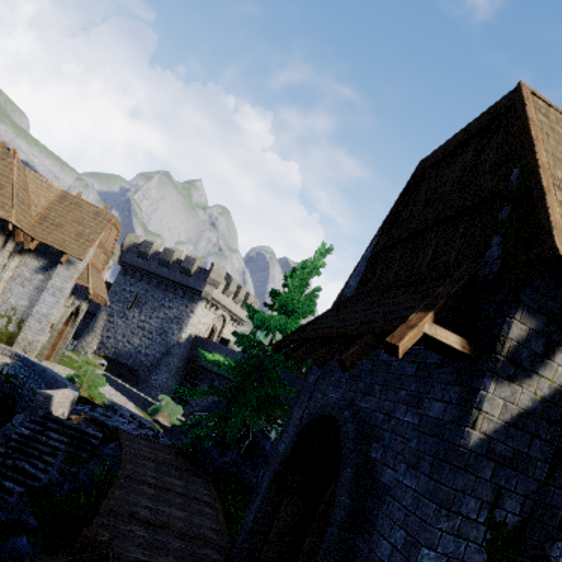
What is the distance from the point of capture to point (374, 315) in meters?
6.46

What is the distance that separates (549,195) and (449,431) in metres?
2.63

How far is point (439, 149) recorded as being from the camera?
8896 millimetres

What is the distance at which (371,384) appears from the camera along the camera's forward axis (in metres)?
6.81

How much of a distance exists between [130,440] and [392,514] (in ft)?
48.9

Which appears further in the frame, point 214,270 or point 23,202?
point 214,270

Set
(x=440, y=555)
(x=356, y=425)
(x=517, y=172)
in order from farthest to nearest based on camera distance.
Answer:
(x=356, y=425) → (x=517, y=172) → (x=440, y=555)

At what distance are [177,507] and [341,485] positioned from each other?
8212mm

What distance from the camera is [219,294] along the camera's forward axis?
1919 inches

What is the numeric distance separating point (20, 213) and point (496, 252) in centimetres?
2465

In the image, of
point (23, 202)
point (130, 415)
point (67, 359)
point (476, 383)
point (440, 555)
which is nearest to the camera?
point (440, 555)

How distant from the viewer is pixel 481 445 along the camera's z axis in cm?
411

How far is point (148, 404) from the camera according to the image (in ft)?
104

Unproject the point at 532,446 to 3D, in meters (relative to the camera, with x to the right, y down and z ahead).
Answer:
(2.40, 1.59, 4.21)

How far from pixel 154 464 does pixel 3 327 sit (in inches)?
572

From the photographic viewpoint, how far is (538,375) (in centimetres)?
432

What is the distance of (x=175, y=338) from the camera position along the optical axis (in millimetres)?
46731

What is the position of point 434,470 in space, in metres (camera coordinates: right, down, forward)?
(1.47, 1.82, 4.28)

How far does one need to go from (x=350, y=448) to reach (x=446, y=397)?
1.73 meters

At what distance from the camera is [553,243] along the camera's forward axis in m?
4.22

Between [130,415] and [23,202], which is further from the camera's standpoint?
[23,202]

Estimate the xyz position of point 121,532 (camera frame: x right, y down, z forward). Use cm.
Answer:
(-308, 498, 946)
